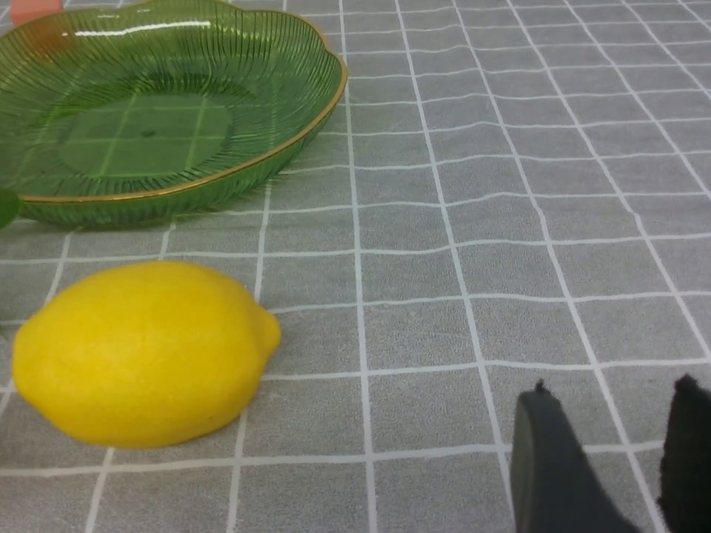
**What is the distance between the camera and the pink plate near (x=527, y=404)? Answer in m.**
I can't spot any pink plate.

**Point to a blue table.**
No blue table in view, so I can't say.

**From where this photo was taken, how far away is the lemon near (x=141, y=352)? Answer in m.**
0.21 meters.

